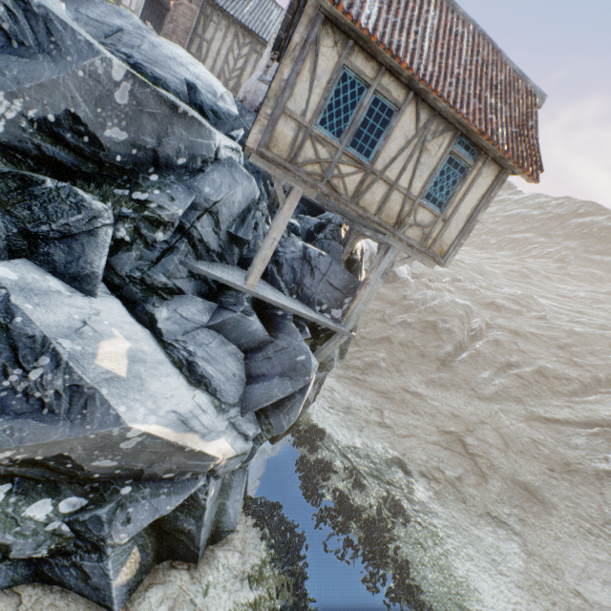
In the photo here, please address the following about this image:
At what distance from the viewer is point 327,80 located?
21.7 feet

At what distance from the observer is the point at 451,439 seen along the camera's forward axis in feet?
60.0

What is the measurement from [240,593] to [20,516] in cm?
528

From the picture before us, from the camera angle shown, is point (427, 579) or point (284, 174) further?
point (427, 579)

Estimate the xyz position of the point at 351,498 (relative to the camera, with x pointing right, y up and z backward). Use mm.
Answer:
(1938, -8093, -12789)

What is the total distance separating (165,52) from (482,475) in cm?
2206

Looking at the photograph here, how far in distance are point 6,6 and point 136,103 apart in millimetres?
1783

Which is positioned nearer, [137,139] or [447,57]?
[137,139]

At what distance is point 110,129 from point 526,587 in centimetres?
1962

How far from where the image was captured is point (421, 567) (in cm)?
1112

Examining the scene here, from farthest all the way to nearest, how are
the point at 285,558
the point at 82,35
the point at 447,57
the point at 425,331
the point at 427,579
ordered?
1. the point at 425,331
2. the point at 427,579
3. the point at 285,558
4. the point at 447,57
5. the point at 82,35

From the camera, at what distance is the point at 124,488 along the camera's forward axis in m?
5.96

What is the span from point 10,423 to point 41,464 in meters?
1.19

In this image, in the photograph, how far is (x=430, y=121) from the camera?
288 inches

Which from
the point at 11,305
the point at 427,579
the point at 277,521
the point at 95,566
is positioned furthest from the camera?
the point at 427,579

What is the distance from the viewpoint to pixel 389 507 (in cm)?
1291

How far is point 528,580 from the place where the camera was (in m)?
12.1

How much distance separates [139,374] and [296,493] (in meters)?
9.09

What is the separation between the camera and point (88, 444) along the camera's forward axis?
4820 millimetres

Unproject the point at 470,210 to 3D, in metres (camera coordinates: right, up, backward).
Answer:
(4.55, 2.62, -8.44)

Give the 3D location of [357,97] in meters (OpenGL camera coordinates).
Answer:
(1.16, 4.65, -6.84)

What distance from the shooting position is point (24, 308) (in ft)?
13.6

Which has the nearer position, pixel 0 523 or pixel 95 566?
pixel 0 523
